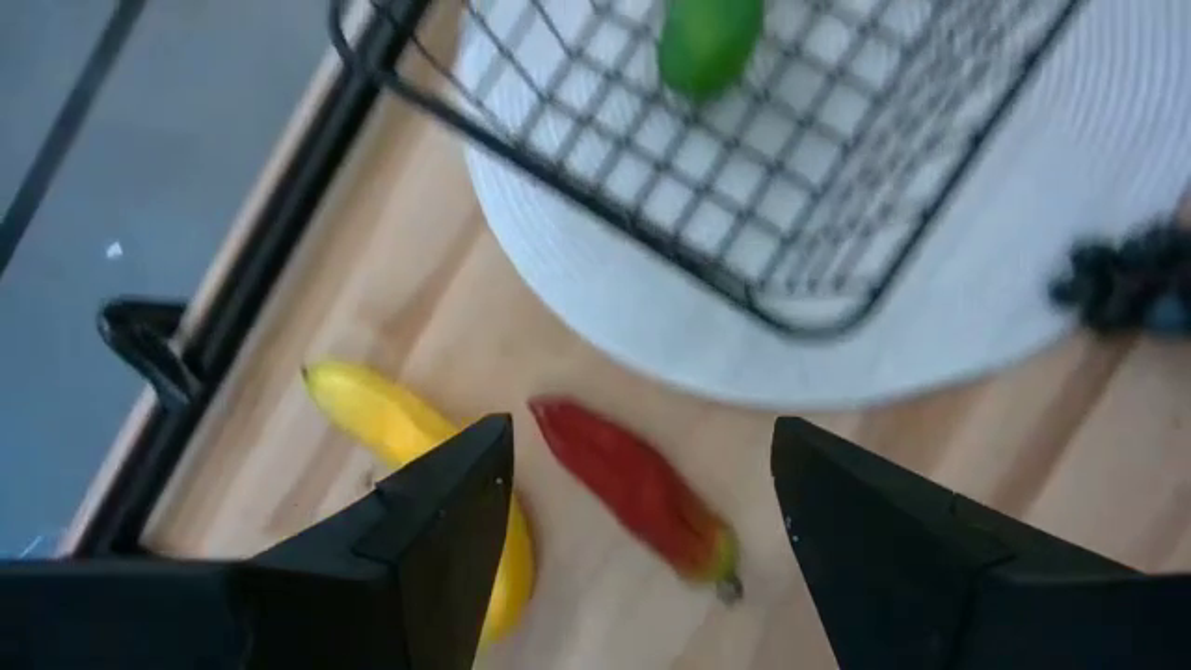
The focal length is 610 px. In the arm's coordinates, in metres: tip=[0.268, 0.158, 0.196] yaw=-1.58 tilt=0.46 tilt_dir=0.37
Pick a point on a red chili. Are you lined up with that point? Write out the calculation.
Red chili: pixel (629, 488)
Where the gripper would land: (694, 407)
Offset right in the picture ≈ -0.030 m
Offset up in the picture ≈ -0.038 m
Picture right, in the arm's axes = (cos(yaw), sin(yaw)) = (cos(-1.58), sin(-1.58)) = (-0.009, -1.000)
Picture up, in the arm's axes = (-sin(yaw), cos(yaw)) = (1.000, -0.009)
Move = offset right × picture right + offset up × picture up = -0.030 × (-0.009, -1.000) + (-0.038) × (1.000, -0.009) = (-0.038, 0.030) m
Goal = tip + move = (0.268, 0.158) + (-0.038, 0.030) = (0.230, 0.188) m
Length of the move = √((-0.038)² + 0.030²) = 0.048 m
Lined up (within 0.02 m)? 0.048 ≥ 0.02, so no
